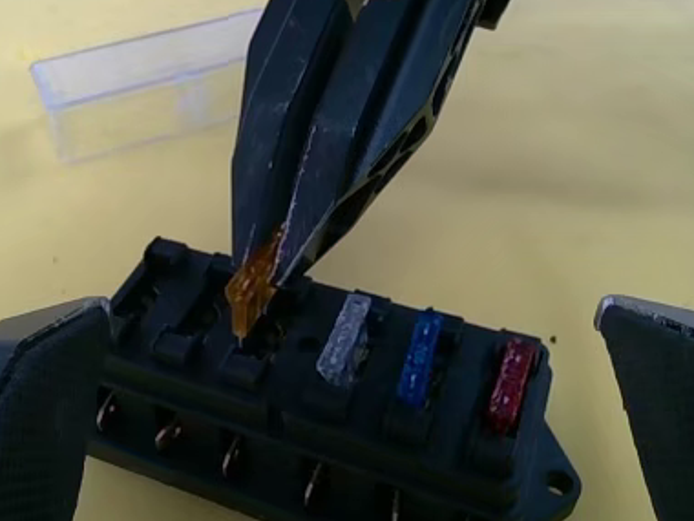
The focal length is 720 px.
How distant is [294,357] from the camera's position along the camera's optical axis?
0.141m

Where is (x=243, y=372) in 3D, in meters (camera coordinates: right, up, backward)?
(-0.020, -0.021, -0.136)

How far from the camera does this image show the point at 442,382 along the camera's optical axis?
138 millimetres

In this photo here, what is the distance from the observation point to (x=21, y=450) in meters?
0.069

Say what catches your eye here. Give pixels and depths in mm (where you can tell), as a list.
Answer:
- amber fuse [249,287]: 127 mm
- clear cover [137,101]

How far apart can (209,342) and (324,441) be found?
0.103 ft

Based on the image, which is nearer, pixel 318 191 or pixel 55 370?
pixel 55 370

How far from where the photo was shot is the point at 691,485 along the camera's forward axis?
0.084 metres

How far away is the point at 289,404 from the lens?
0.134m

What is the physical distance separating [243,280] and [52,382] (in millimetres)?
52

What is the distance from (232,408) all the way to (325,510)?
0.094 ft

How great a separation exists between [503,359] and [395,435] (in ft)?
0.085

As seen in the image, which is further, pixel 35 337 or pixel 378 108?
pixel 378 108

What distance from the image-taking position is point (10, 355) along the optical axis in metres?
0.071

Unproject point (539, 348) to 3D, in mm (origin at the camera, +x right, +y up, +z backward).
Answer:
(36, -16, -139)

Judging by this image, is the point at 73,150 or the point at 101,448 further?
the point at 73,150

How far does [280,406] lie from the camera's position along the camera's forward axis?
0.134 meters

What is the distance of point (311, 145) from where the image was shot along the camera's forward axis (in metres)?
0.119
